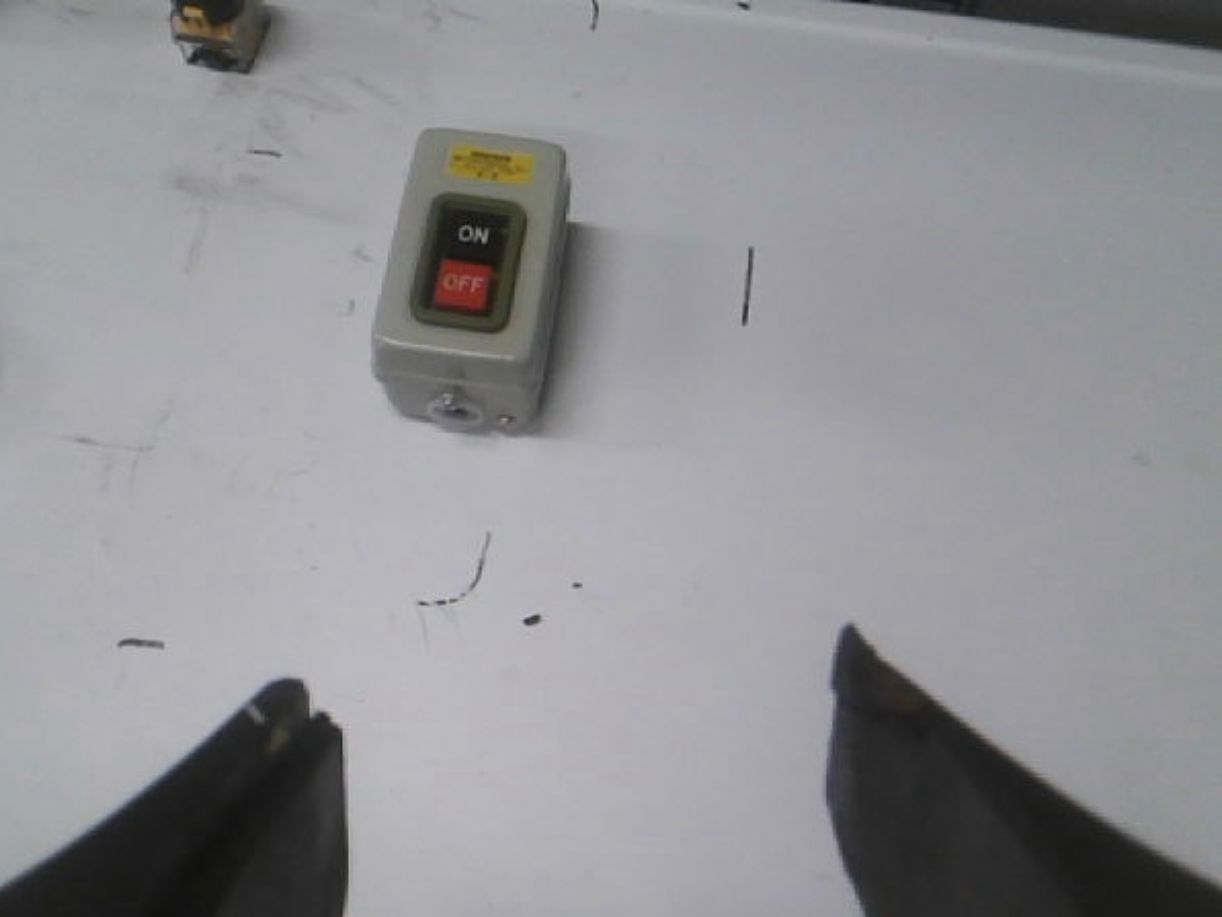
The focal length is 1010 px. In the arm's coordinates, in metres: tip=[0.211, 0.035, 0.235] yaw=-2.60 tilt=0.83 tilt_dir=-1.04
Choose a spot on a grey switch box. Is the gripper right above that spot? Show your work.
Grey switch box: at (472, 277)
Spot straight below the gripper: (580, 894)
Error right in the image ≈ -0.032 m
Error up in the image ≈ 0.187 m
Image right, in the arm's axes = (cos(yaw), sin(yaw)) = (cos(-2.60), sin(-2.60)) = (-0.857, -0.516)
Image up, in the arm's axes = (-sin(yaw), cos(yaw)) = (0.516, -0.857)
Move = error right · image right + error up · image up = -0.032 · (-0.857, -0.516) + 0.187 · (0.516, -0.857) = (0.124, -0.144) m
Target = tip + move = (0.211, 0.035) + (0.124, -0.144) = (0.335, -0.109) m
Length of the move = √(0.124² + (-0.144)²) = 0.190 m
Lined up (within 0.02 m)? 0.190 ≥ 0.02, so no
